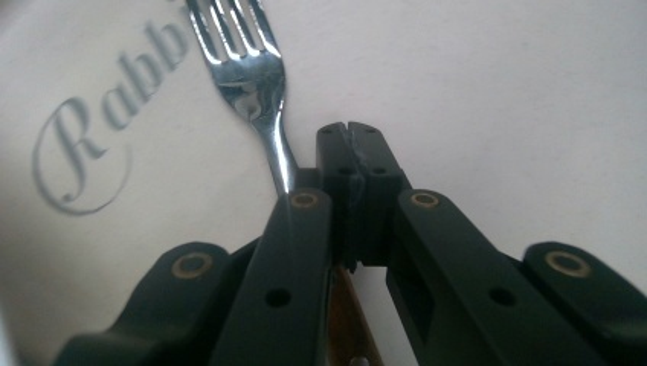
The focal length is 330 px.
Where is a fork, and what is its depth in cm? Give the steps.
Position in the image: (246, 64)
Edge pixels: (226, 100), (285, 78)
Apparent size = √((285 − 226)² + (100 − 78)²) = 63 px
Real size ≈ 2.1 cm
Distance from the camera = focal length × real size / apparent size = 330 × 2.1 / 63 = 11.0 cm
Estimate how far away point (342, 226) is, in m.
0.086
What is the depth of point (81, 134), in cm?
10.4
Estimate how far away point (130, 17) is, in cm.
10.9
